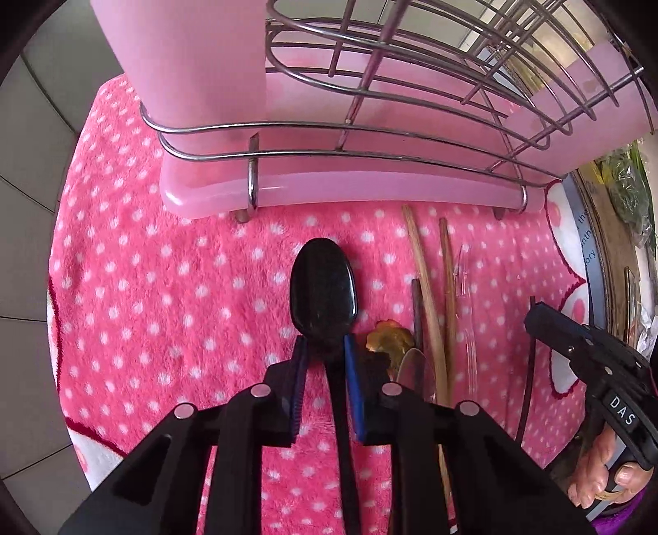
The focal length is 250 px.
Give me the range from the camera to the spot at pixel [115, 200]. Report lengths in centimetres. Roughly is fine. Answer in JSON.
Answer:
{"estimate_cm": 11}
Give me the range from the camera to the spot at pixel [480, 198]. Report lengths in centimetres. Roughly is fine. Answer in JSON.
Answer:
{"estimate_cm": 13}
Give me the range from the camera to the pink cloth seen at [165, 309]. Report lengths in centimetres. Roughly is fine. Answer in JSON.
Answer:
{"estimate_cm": 12}
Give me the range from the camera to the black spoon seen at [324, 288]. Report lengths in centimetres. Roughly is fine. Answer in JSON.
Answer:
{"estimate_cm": 12}
